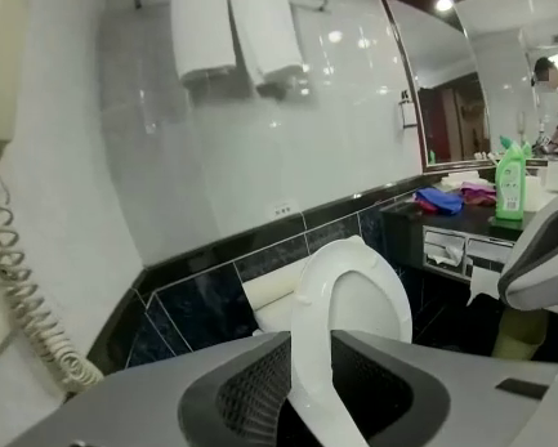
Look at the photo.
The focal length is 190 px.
* **seat position in the image:** (346, 280)
* **true distance pixel (313, 290) to pixel (293, 162) (inches):** 14.8
* **pixel (227, 171) observed depth (inches):** 20.1
